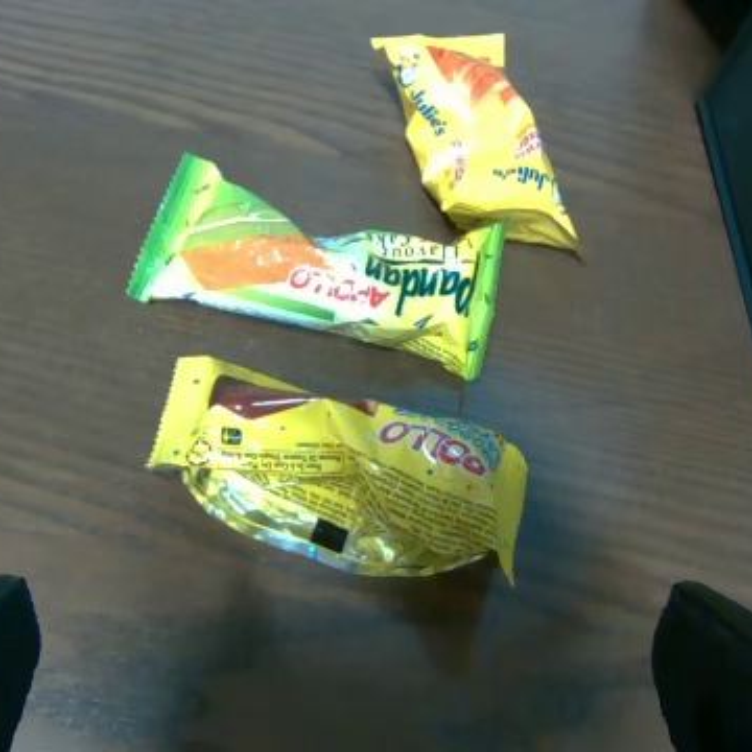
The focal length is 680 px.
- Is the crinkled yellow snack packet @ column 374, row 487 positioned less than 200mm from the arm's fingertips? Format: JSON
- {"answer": true}
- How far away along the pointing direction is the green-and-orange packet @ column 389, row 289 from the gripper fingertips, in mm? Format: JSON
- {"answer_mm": 143}
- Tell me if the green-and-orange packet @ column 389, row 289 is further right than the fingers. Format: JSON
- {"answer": true}
